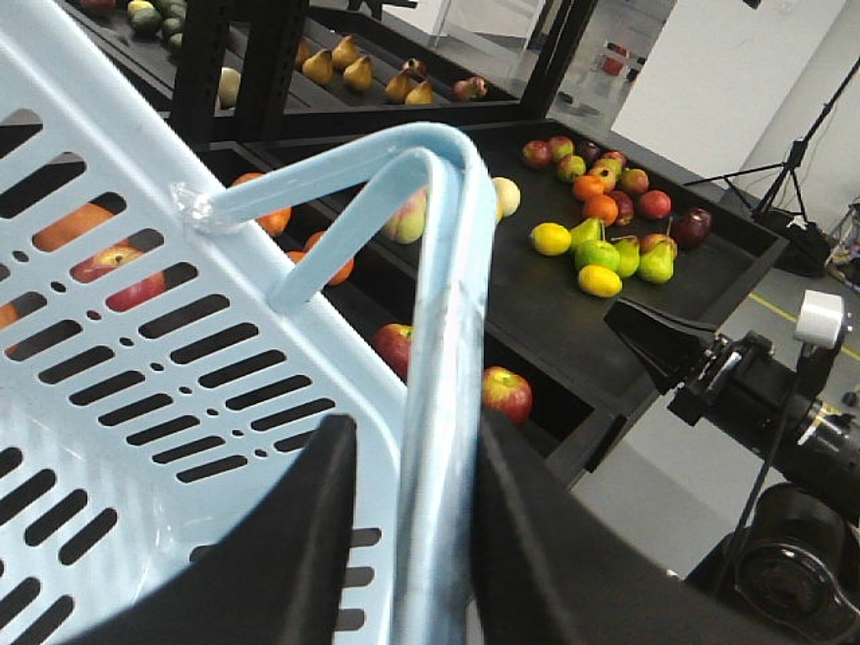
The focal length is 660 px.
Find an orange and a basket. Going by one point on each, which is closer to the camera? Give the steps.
Orange: at (601, 207), depth: about 147.4 cm
Basket: at (156, 415), depth: about 30.3 cm
Compare the depths: 30.3 < 147.4
Closer: basket
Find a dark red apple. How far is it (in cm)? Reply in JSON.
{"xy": [393, 339], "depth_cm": 76.6}
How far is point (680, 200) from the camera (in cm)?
169.9
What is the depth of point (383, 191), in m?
0.189
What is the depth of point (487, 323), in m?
0.875
